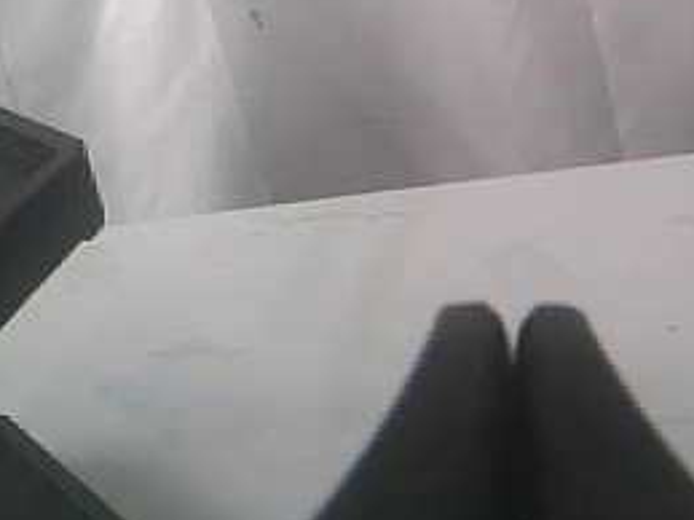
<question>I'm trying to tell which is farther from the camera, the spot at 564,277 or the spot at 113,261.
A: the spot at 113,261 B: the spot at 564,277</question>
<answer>A</answer>
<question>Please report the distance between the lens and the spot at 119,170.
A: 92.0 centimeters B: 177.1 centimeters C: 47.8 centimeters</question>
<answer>A</answer>
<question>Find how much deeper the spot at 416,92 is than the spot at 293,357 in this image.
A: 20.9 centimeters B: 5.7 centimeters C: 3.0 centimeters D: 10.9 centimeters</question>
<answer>A</answer>
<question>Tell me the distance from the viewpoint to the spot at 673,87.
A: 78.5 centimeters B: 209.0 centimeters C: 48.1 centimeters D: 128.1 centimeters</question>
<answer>A</answer>
